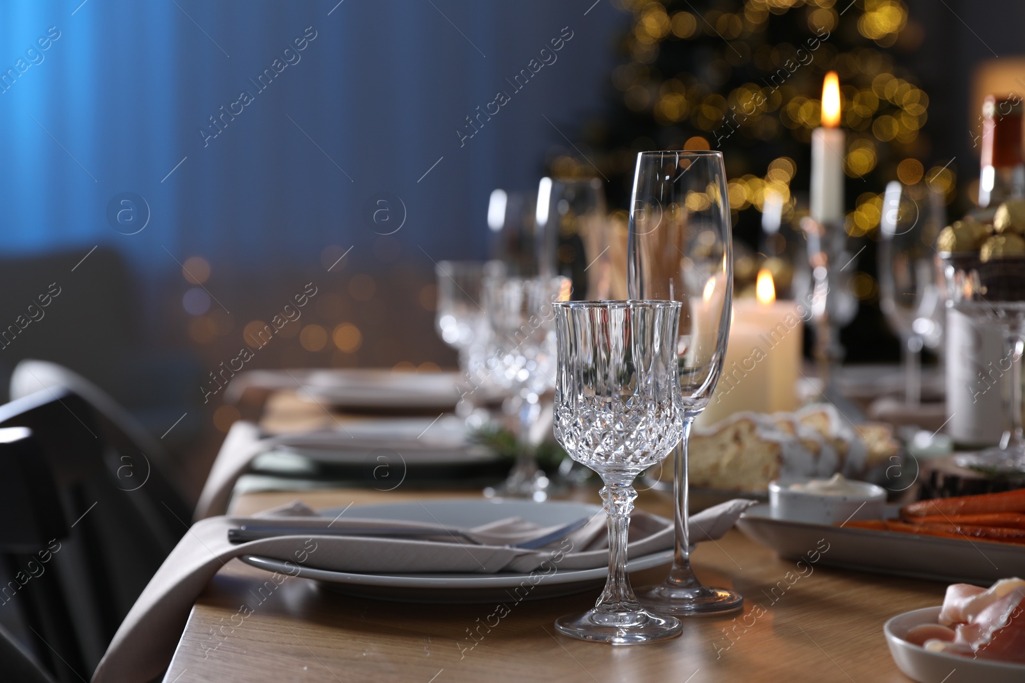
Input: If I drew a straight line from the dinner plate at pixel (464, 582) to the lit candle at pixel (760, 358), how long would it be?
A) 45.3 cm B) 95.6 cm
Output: A) 45.3 cm
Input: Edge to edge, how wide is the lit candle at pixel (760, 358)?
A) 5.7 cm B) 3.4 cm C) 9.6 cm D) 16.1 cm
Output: A) 5.7 cm
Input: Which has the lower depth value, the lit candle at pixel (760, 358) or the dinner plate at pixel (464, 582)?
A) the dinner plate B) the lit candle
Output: A) the dinner plate
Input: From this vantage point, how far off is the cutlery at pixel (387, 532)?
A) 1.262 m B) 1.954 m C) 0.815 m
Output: C) 0.815 m
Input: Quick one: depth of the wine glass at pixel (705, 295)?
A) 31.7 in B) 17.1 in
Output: A) 31.7 in
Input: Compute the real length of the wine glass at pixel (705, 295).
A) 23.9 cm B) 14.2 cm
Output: A) 23.9 cm
